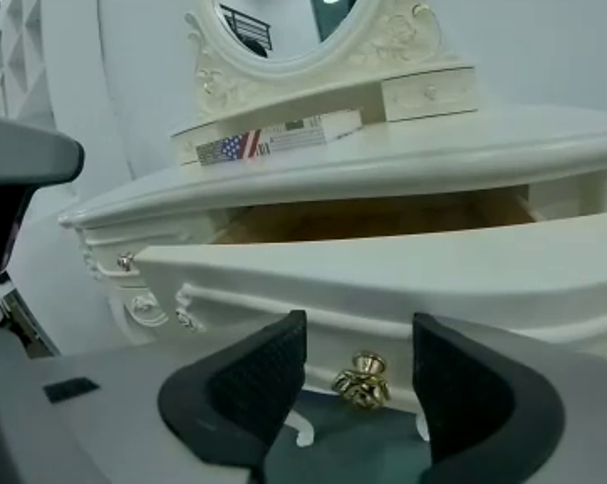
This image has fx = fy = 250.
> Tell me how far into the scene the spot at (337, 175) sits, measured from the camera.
6.9 in
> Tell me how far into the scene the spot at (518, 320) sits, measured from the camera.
3.3 in
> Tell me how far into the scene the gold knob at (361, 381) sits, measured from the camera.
4.6 in
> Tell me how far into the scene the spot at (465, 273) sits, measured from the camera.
3.7 in
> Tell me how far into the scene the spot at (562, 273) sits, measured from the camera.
2.9 in
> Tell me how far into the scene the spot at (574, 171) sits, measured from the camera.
4.1 in
